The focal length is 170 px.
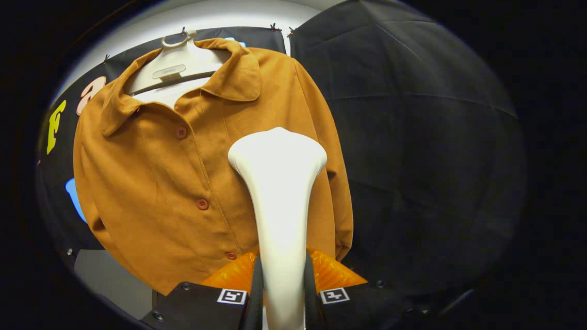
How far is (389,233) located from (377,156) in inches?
14.35

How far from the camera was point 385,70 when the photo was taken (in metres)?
0.478

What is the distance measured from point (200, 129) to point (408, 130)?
1.944 feet

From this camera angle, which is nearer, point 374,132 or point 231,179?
point 231,179

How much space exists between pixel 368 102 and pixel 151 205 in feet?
2.428

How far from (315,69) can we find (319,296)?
103.8 centimetres

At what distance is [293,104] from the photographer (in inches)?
8.80

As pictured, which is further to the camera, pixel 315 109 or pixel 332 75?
pixel 332 75

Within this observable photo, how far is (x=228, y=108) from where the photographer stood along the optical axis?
186 mm

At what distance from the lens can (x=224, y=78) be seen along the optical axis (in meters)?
0.171

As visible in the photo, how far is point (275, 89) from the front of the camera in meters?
0.211

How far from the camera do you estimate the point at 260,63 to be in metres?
0.203

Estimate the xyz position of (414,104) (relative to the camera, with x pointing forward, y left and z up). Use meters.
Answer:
(0.427, -0.411, 0.244)

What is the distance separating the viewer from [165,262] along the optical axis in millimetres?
142

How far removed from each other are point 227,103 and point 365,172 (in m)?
0.622

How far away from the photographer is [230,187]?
0.615ft

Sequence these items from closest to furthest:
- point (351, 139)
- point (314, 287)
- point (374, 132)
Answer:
point (314, 287) → point (374, 132) → point (351, 139)

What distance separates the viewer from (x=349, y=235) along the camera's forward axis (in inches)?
12.75

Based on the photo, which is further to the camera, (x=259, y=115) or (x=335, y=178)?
(x=335, y=178)

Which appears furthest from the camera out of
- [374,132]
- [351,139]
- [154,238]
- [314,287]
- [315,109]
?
[351,139]

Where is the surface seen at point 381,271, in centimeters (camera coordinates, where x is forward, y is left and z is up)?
(56.6, -43.5, -56.8)

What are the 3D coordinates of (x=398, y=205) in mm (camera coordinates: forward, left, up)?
(528, -396, -164)

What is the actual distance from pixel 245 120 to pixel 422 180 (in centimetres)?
56.5
